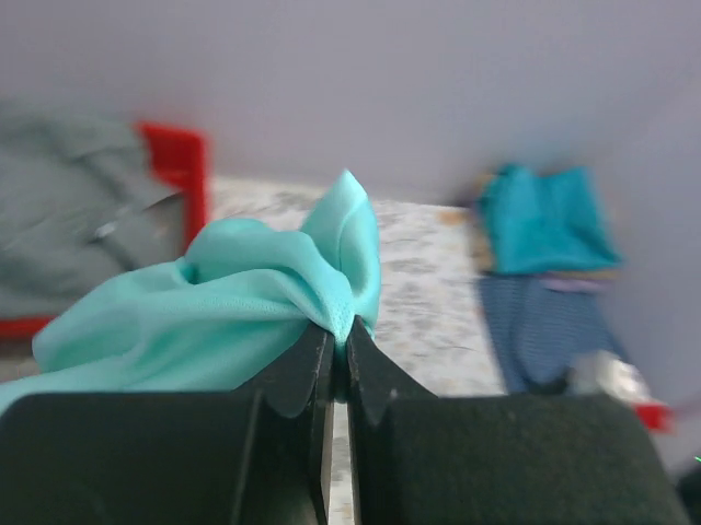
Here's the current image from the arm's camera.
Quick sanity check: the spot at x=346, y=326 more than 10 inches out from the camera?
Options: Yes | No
No
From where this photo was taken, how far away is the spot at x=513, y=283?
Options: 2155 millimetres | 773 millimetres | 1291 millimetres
773 millimetres
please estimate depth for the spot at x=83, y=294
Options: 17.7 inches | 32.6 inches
17.7 inches
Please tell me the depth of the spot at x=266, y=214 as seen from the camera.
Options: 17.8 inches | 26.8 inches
26.8 inches
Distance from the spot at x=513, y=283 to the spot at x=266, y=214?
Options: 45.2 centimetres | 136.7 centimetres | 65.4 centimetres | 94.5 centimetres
45.2 centimetres
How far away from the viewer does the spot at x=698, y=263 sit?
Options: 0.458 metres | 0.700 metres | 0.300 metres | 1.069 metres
0.700 metres
